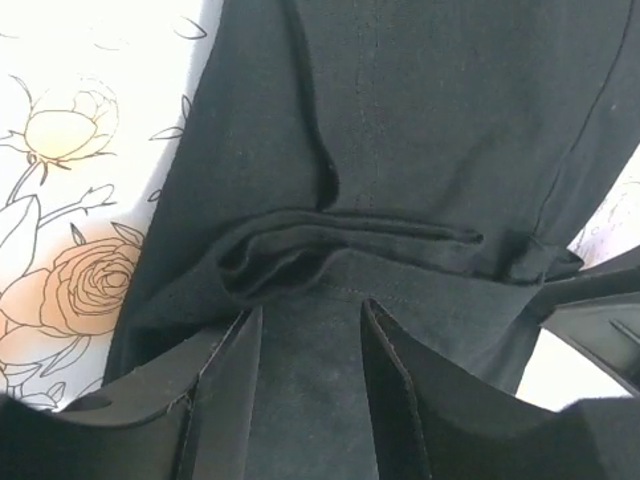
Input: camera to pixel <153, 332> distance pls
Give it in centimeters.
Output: 13.1 centimeters.
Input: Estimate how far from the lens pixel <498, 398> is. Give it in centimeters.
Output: 7.4 centimeters.
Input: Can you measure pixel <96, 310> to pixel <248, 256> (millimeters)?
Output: 39 millimeters.
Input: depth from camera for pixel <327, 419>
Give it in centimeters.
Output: 18.4 centimeters.
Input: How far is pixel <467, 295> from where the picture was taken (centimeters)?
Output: 20.8 centimeters.
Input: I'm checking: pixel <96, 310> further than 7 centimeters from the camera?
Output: Yes.
